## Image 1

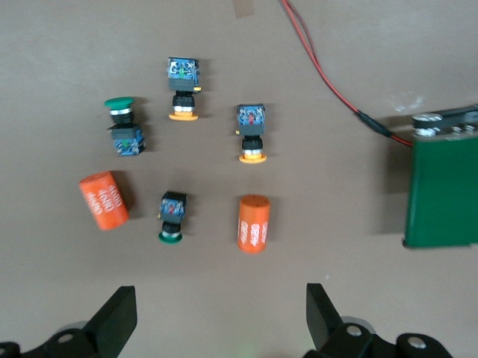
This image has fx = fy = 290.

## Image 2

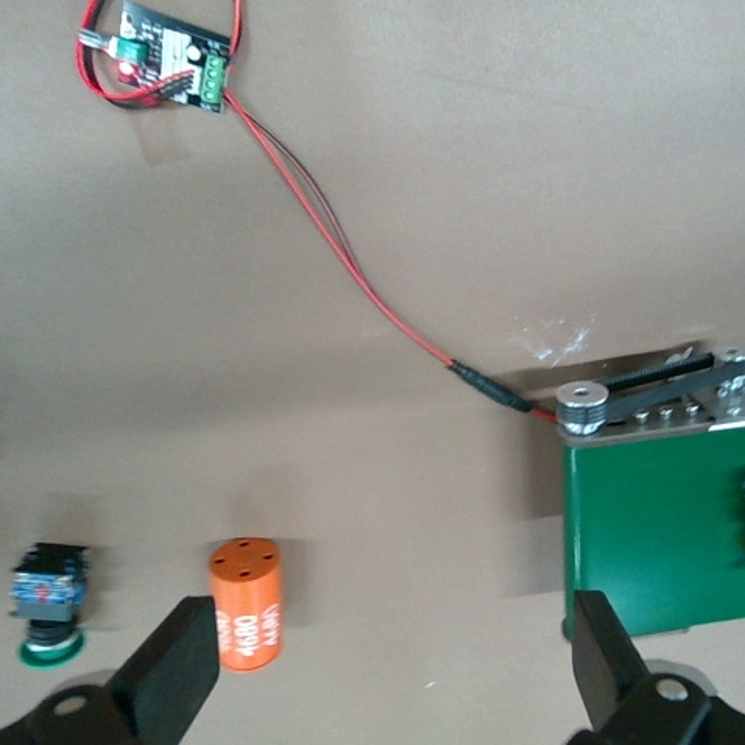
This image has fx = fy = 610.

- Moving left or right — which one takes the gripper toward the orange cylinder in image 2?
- Left.
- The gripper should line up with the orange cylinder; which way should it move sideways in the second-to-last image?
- Left.
